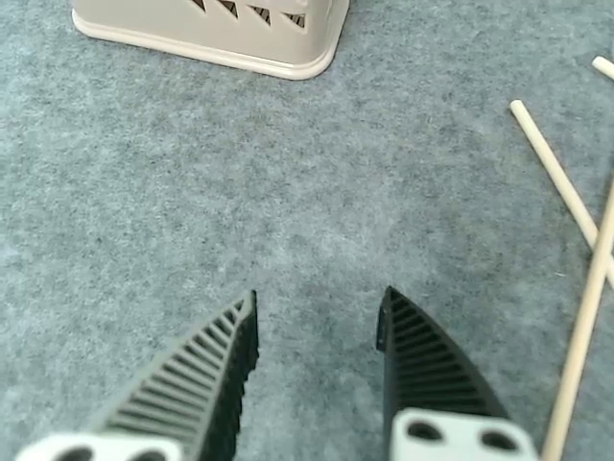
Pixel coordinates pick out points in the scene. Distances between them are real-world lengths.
Straight-line distance, the spot at 363,383 to the spot at 257,436: 4.5 centimeters.
Straight-line distance, the spot at 531,417 to the spot at 562,330: 3.7 centimeters.
Straight-line distance, the spot at 160,287 to the spot at 426,272: 11.6 centimeters.
